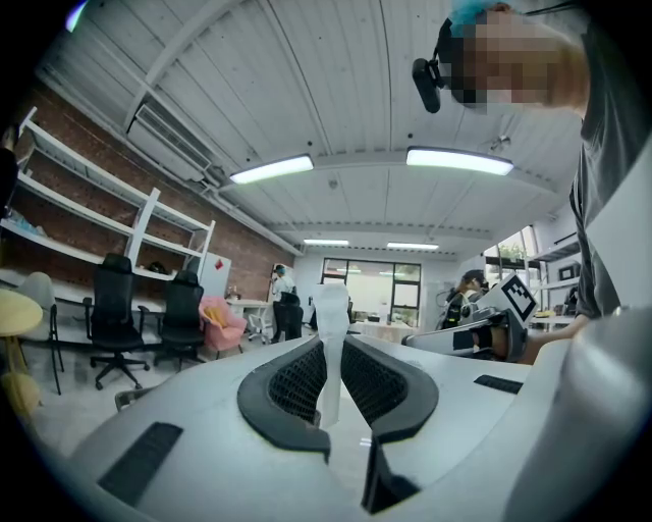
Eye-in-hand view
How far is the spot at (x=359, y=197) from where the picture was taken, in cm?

252.5 centimetres.

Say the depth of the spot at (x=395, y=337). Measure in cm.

216.3 centimetres.

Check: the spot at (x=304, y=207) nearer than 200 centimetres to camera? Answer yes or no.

No.

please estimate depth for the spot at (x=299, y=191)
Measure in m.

2.566 metres.

